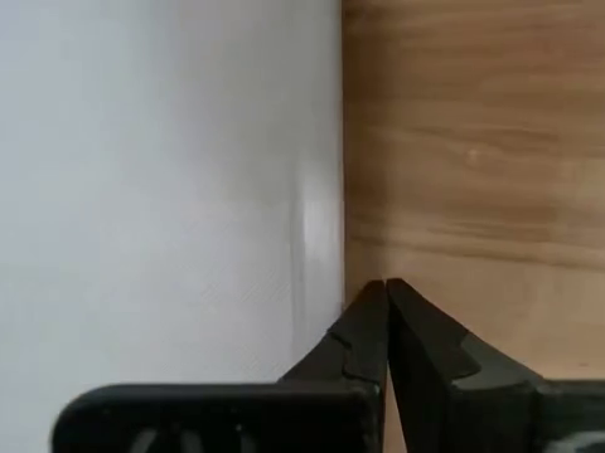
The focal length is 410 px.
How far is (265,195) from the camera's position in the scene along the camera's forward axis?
0.13 metres

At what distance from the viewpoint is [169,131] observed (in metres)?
0.14

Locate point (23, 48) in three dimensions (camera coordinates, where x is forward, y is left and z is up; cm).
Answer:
(16.7, 10.6, 6.8)

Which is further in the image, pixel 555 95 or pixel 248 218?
pixel 248 218

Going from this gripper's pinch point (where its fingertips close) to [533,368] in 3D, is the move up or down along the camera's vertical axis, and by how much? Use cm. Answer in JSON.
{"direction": "down", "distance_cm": 1.8}

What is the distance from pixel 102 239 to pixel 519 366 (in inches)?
5.86

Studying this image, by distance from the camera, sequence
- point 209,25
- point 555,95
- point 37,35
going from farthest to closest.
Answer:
point 37,35, point 209,25, point 555,95

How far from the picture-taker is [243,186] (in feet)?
0.43

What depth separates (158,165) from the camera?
5.74 inches

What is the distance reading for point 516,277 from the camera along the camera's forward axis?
9.8 centimetres

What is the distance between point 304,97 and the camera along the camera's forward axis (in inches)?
4.74

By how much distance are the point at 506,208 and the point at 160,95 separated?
116 mm

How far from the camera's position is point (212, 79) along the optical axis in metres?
0.13

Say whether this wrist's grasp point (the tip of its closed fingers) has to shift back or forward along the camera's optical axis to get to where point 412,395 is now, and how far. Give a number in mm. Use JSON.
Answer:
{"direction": "back", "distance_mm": 33}

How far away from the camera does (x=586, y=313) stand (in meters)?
0.09

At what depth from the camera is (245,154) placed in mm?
131

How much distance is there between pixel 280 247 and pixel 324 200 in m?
0.02

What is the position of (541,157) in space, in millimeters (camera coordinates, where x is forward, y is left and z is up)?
(94, -59, 17)

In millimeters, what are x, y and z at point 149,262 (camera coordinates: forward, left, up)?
(152, 54, -13)

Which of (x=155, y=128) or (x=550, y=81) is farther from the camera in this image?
(x=155, y=128)

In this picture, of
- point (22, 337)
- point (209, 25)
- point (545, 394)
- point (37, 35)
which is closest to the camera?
point (545, 394)

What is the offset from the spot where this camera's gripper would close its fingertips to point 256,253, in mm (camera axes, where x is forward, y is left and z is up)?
(26, 38, 10)

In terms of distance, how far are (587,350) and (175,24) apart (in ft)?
0.50

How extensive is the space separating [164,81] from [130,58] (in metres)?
0.02

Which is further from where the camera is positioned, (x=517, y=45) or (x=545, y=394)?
(x=517, y=45)

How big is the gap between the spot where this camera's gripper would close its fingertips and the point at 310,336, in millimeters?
33

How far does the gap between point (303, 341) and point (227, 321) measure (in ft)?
0.09
